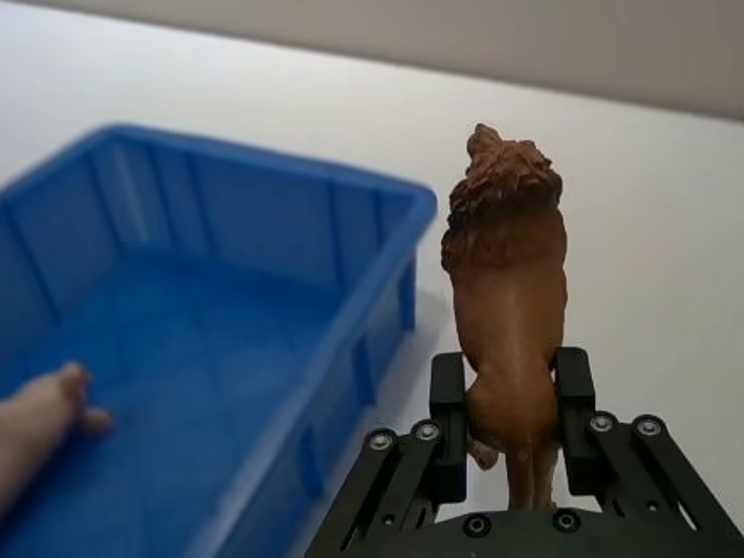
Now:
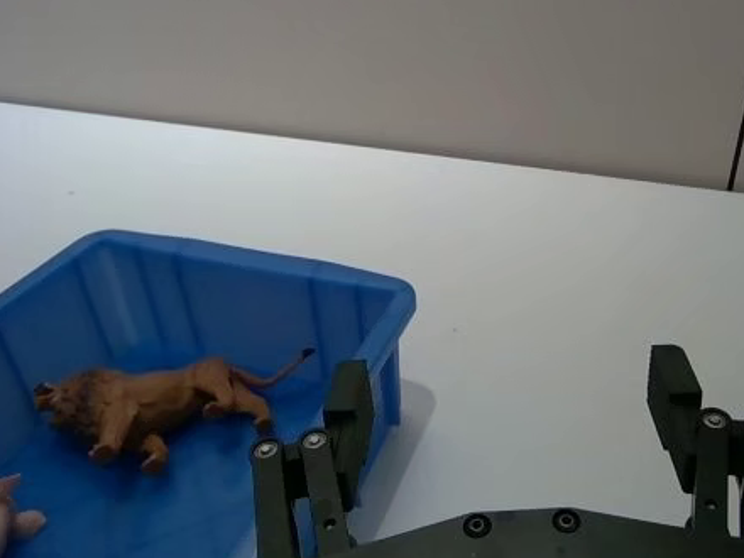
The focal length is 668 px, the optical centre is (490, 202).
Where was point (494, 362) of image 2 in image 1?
hidden
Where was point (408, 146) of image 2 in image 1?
[421, 61]
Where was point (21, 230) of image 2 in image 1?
[26, 126]
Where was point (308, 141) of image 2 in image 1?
[318, 51]
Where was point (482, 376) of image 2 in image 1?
hidden
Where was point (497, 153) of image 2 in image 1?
[512, 73]
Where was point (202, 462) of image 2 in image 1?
[216, 357]
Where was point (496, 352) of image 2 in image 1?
hidden
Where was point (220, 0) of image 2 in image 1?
out of view
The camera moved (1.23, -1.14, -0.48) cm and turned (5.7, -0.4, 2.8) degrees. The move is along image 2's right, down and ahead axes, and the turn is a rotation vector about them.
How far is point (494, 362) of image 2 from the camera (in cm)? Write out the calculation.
Match in image 1: hidden, so can't triangulate
Depth ~ 36.9 cm
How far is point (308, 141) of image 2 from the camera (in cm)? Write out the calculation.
Match in image 1: (318, 51)
Lens distortion: small
Corrected for the turn = (318, 51) rotated by (-5.7, 0.4, -2.8) degrees = (320, 128)
Disparity in y = 128 - 141 = -13 px
Pixels from centre = 128 - 202 = -74 px
Depth = (focal length * move down - pixels from centre * move ahead) / disparity = (668 * (-1.14) - (-74) * (-0.48)) / (-13) = (-761.52 - 35.52) / (-13) = -797.04 / (-13) = 61.3 cm
